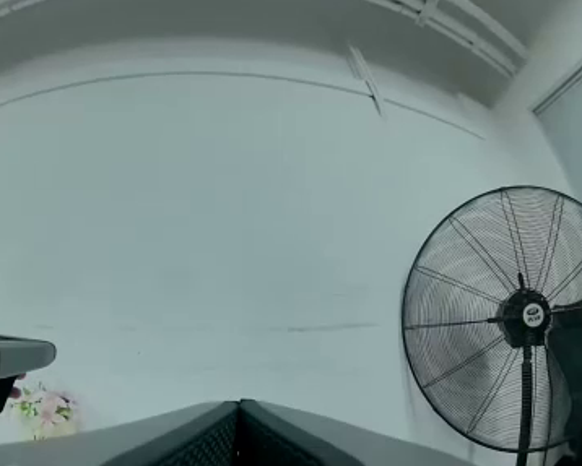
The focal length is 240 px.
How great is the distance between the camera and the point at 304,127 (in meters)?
0.981

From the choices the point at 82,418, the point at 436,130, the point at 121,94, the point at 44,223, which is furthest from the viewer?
the point at 436,130

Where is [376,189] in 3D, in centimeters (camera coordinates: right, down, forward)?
(31.9, -16.8, 94.0)

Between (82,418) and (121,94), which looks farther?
(121,94)

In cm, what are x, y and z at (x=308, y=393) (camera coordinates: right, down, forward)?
(6.1, 42.8, 57.8)

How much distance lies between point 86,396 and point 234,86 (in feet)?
4.063

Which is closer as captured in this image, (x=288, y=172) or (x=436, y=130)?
(x=288, y=172)

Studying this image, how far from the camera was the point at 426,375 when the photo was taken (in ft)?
2.107

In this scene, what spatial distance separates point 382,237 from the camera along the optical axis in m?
0.854

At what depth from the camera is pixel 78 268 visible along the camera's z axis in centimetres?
54.1

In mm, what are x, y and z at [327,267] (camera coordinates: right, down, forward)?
(112, 101, 751)

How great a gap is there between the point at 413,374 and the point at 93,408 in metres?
0.933

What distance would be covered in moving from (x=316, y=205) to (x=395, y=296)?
39.3 centimetres

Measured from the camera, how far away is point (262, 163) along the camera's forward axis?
851 mm

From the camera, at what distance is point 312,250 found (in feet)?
2.493

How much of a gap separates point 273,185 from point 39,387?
3.098ft

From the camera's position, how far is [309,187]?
2.814ft

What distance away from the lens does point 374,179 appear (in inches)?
37.78

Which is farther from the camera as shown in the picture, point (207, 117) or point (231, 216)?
point (207, 117)

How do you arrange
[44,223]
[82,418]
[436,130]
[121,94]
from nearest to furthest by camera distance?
[82,418] < [44,223] < [121,94] < [436,130]

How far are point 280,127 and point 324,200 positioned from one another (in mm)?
344

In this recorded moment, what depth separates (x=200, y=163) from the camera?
2.594 ft

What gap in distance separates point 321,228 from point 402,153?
1.941 feet
